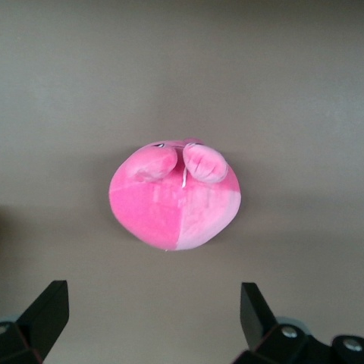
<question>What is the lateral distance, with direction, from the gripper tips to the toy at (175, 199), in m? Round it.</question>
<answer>0.01m right</answer>
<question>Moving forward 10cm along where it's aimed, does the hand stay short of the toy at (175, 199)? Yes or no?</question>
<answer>yes</answer>
